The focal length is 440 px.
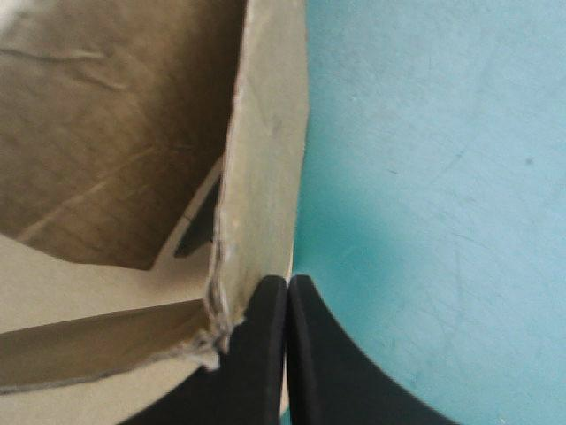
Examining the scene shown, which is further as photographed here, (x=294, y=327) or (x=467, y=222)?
(x=467, y=222)

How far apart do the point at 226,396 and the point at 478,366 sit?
0.23m

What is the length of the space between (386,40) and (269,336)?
21.5 centimetres

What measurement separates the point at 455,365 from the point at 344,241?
0.09 m

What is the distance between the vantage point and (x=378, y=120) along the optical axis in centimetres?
25.6

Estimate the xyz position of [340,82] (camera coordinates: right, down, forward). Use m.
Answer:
(0.035, -0.064, 0.259)

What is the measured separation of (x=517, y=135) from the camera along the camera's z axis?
246 mm

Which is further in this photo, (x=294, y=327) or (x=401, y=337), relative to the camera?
(x=401, y=337)

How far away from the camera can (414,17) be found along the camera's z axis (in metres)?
0.25

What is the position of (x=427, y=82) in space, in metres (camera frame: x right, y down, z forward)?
(0.084, -0.063, 0.253)

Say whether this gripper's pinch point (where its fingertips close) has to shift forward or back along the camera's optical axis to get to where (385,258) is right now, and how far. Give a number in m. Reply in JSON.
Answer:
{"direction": "forward", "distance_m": 0.133}

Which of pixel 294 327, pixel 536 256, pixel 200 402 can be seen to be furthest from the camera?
pixel 536 256

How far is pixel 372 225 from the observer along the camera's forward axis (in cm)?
25.6

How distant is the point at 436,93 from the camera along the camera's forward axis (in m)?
0.25

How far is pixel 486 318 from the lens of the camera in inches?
9.73

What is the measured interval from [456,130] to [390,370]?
0.469 feet

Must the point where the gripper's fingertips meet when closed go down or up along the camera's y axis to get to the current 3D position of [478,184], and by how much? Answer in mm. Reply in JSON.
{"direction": "up", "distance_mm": 36}

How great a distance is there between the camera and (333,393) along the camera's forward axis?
67mm

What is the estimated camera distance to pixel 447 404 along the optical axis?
24.9 centimetres

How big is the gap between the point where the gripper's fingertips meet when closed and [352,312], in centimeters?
14.6

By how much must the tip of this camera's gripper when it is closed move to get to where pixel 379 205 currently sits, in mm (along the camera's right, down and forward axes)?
(56, -24, 133)

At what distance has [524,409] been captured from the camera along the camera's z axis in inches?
9.58

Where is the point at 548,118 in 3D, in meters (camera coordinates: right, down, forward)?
(0.147, -0.041, 0.244)

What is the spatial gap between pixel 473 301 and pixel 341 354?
0.644 ft

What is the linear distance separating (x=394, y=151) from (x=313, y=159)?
47 mm

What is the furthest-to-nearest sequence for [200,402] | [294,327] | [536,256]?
[536,256]
[294,327]
[200,402]

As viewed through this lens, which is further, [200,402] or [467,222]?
[467,222]
